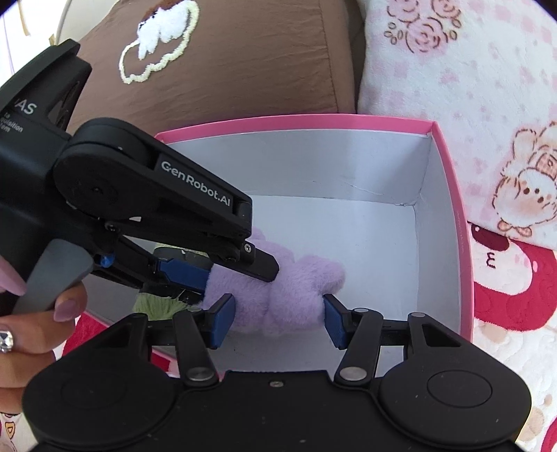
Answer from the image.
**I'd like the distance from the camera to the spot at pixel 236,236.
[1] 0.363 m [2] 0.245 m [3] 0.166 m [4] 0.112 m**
4

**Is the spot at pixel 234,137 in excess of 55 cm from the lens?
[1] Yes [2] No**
2

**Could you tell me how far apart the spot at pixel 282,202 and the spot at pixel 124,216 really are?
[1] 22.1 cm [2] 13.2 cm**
1

